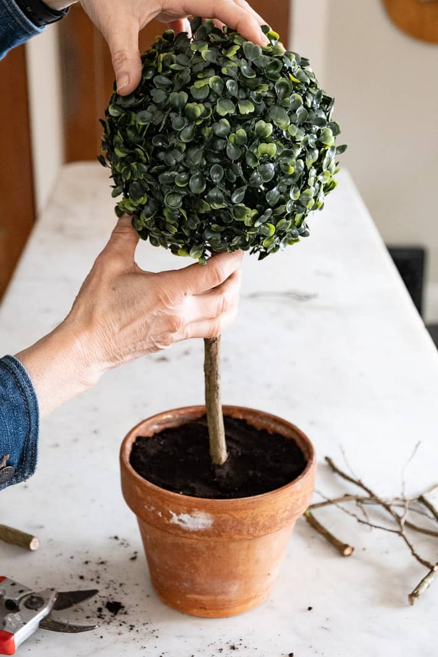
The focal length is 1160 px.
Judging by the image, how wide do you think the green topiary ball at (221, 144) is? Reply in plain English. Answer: The true width of the green topiary ball at (221, 144) is 17.5 centimetres.
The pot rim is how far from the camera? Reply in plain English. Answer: The distance from the camera to the pot rim is 89.1 centimetres.
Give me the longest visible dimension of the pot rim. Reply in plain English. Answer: In real life, the pot rim is about 15.7 centimetres long.
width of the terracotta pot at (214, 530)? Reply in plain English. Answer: For the terracotta pot at (214, 530), the width is 16.7 centimetres.
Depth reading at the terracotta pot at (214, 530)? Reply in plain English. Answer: The distance between the camera and the terracotta pot at (214, 530) comes out to 89.8 centimetres.
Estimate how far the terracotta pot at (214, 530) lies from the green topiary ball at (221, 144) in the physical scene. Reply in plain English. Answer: The green topiary ball at (221, 144) and the terracotta pot at (214, 530) sit about 29.4 centimetres from each other.
